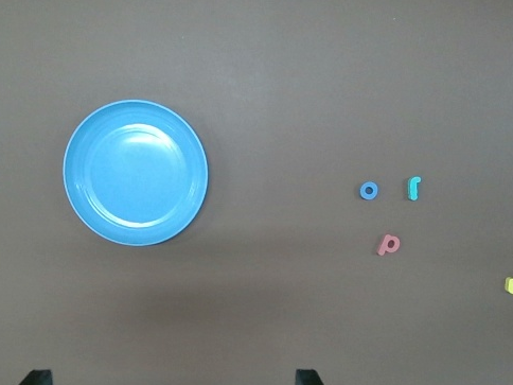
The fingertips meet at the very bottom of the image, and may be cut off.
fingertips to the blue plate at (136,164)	442 mm
